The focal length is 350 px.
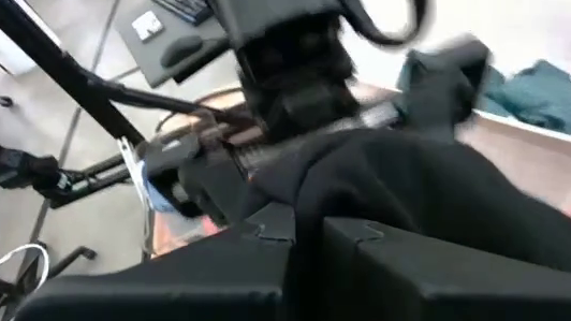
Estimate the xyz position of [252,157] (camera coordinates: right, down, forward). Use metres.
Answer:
(-0.018, -0.002, 0.190)

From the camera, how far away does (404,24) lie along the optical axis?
2.143 feet

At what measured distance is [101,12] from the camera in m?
4.152

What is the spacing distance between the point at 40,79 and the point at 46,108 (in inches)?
29.40

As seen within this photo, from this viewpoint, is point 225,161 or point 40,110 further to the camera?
point 40,110

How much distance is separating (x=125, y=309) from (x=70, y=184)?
2.959 ft

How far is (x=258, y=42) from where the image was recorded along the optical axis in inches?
6.64

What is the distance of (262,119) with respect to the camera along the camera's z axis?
192 mm

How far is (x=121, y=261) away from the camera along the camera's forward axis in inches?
69.26

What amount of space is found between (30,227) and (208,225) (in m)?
2.269

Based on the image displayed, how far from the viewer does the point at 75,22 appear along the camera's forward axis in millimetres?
4250

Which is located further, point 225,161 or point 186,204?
point 186,204

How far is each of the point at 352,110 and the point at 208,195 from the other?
3.50 inches

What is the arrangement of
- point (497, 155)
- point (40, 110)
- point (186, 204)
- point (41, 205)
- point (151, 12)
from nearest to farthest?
point (186, 204) < point (497, 155) < point (151, 12) < point (41, 205) < point (40, 110)

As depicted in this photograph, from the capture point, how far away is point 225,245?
6.2 cm

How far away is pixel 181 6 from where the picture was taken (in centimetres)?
103.6

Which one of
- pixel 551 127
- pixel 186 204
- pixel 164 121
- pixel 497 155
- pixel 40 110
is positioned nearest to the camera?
pixel 186 204

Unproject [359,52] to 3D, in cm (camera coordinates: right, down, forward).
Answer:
(12.5, -18.6, 60.3)

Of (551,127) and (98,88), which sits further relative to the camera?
(98,88)

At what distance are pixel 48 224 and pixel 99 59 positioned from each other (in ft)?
6.327

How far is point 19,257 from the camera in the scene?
192.5 cm

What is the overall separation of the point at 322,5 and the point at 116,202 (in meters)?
2.197

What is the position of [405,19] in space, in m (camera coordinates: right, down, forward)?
(0.218, -0.258, 0.647)
